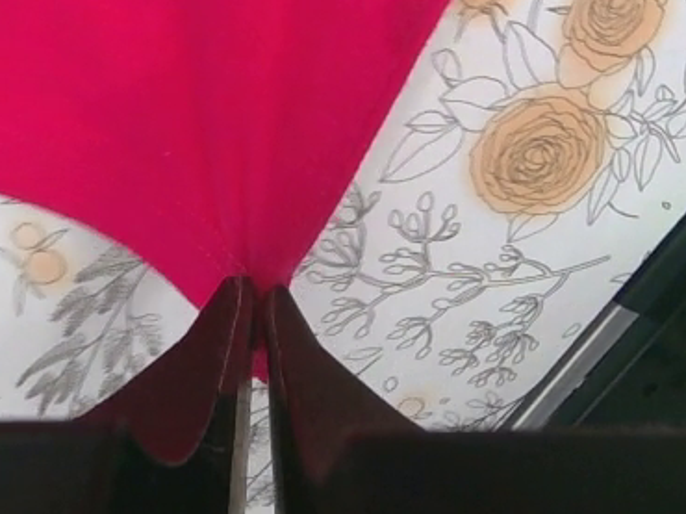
Query: depth of the spot at (x=188, y=405)
(in millimetres)
Result: Roughly 83 mm.
Query: What is the distance between the camera and the spot at (x=0, y=379)? (in millimetres)
Result: Approximately 215 mm.
Query: how far the spot at (x=0, y=379) from the spot at (x=28, y=184)
(in millimetres)
Result: About 69 mm, straight-line.
Query: the camera and the spot at (x=507, y=192) more than 100 mm apart? Answer yes or no.
Result: yes
Query: Along the viewing direction, how far away is the spot at (x=43, y=43)? (in millimetres)
Result: About 164 mm.
